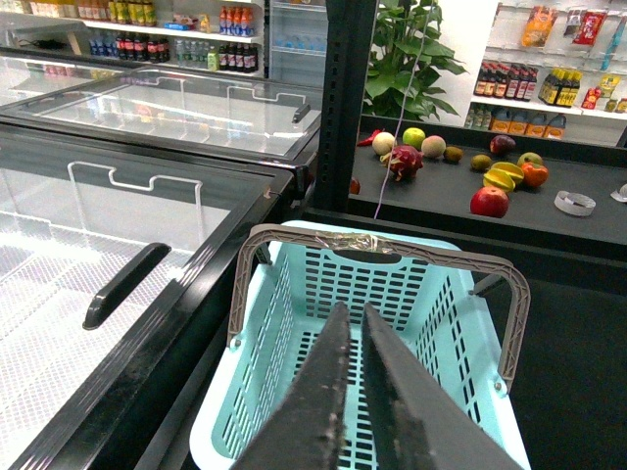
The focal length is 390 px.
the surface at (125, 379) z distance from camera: 40.8cm
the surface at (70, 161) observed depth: 91.2cm
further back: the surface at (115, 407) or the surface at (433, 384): the surface at (115, 407)
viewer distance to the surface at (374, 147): 141.1cm
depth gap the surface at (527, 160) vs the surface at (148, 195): 43.3cm
